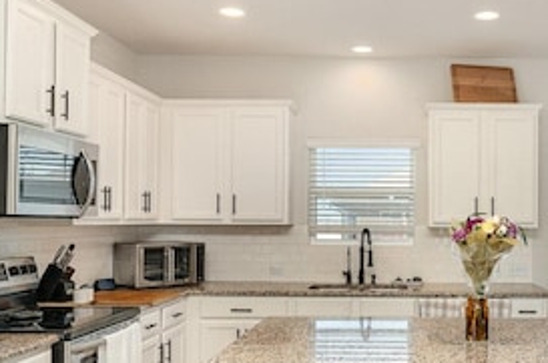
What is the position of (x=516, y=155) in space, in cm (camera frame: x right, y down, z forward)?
(191, -21, 477)

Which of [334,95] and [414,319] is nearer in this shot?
[414,319]

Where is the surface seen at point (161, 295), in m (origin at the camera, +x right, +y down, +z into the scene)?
(-0.73, 0.79, 4.55)

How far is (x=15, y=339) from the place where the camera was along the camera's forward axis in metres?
2.92

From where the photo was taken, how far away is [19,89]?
10.9ft

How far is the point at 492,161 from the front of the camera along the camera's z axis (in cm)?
480

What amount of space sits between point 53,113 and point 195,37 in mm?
1779

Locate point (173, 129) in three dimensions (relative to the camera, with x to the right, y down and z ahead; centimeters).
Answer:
(-74, -40, 529)

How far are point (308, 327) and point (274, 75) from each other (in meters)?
3.00

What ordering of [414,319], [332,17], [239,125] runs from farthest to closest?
[239,125], [332,17], [414,319]

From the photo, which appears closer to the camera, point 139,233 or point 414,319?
point 414,319

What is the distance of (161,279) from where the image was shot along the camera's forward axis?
4965mm

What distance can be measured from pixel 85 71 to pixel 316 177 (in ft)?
7.03

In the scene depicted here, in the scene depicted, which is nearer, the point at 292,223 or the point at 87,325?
the point at 87,325

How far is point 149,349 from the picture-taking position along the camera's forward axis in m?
4.19

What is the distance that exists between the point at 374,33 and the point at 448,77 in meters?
0.95

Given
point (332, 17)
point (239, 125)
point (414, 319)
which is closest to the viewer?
point (414, 319)

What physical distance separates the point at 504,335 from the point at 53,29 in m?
2.73

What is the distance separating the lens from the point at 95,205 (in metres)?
4.10

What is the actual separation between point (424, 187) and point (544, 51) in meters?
1.47

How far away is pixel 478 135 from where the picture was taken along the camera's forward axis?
15.9 ft

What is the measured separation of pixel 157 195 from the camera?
5.23 meters

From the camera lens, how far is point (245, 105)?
521cm
